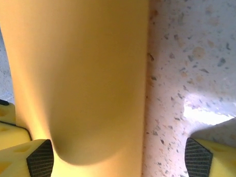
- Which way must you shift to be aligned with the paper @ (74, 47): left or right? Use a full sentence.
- Relative to the end effector, the paper @ (74, 47) falls on the left.
